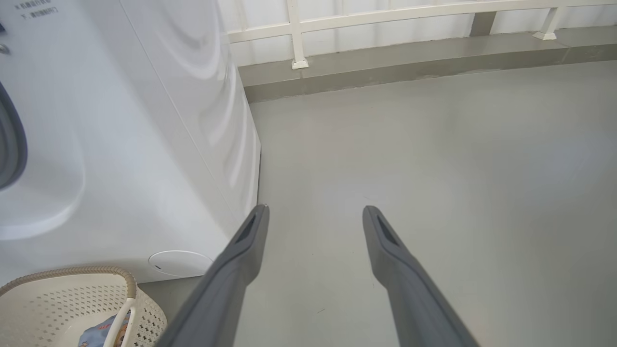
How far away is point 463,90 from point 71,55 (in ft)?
3.409

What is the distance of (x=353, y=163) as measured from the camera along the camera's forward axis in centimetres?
65.9

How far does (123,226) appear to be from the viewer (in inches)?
12.84

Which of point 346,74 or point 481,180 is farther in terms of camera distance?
point 346,74

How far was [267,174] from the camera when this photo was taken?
66.7cm

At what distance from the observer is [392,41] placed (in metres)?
1.103

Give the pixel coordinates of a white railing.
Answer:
(385, 11)

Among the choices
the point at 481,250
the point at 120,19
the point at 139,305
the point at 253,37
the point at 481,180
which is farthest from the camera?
the point at 253,37

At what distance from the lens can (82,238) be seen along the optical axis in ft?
1.099

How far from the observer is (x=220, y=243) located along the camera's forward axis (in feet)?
1.237

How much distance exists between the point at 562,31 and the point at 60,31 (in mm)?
1626

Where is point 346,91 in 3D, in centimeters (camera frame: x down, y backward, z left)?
(-32.4, -96.5, -16.1)

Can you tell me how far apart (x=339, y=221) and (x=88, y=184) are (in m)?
0.426

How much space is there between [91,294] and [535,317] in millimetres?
739

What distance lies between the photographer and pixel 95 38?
0.172m

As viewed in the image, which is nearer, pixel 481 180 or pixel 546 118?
pixel 481 180

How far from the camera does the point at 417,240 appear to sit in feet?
1.537

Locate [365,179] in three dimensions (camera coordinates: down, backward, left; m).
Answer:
(0.020, -0.609, -0.148)
